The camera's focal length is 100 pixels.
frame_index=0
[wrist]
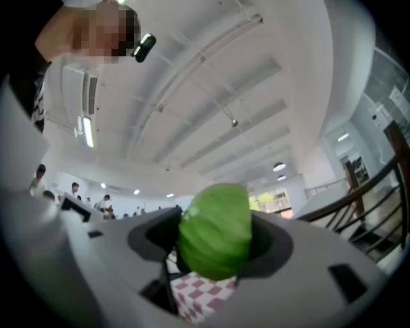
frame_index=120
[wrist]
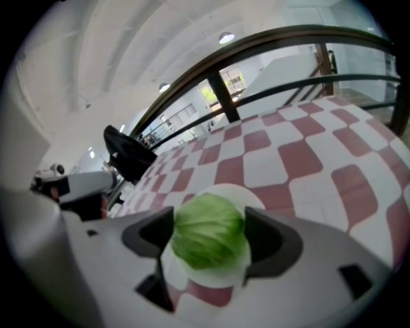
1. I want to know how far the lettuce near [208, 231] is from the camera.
0.2ft
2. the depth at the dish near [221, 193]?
0.5ft
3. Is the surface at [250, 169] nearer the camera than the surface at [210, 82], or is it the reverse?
the surface at [250, 169]
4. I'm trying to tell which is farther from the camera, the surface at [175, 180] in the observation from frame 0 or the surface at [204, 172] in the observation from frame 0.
the surface at [204, 172] in the observation from frame 0
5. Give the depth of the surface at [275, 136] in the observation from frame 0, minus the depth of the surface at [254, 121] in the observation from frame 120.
10.5ft
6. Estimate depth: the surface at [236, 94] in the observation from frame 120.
16.9ft
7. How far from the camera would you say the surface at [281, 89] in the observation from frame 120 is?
0.9ft
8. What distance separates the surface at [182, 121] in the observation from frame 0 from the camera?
8.5ft
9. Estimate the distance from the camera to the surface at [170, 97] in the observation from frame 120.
1.4ft
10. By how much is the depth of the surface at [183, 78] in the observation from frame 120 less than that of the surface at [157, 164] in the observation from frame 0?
12.7ft
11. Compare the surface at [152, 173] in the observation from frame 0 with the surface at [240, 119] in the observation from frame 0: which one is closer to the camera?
the surface at [240, 119] in the observation from frame 0
